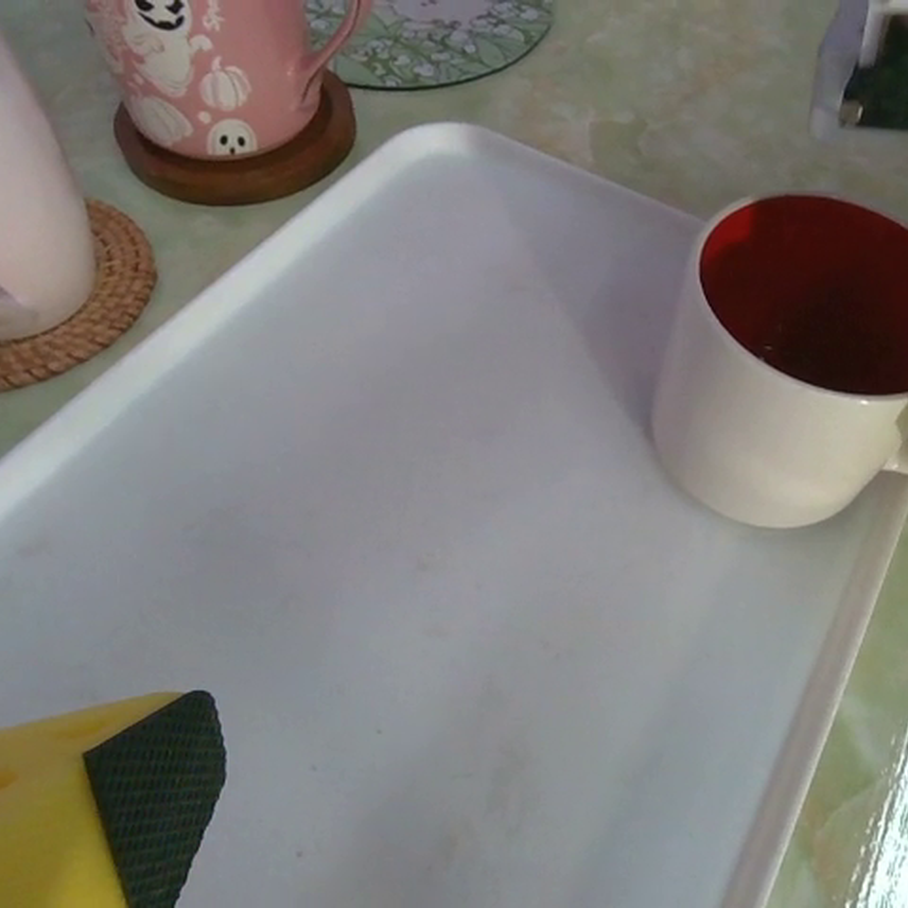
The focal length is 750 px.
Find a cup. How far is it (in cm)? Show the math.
Position in the image: (825, 326)
Edge pixels: (774, 526), (860, 204)
Size in pixels = √((860 - 774)² + (526 - 204)²) = 333 px
Actual size ≈ 10.8 cm
Distance = focal length · actual size / size in pixels = 750 · 10.8 / 333 = 24.3 cm
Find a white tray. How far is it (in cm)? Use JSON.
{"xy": [364, 506], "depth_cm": 25.7}
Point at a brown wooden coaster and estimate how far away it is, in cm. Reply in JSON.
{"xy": [261, 178], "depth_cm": 33.1}
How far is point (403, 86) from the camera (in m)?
0.390
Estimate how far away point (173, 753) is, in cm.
8.4
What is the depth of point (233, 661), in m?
0.226
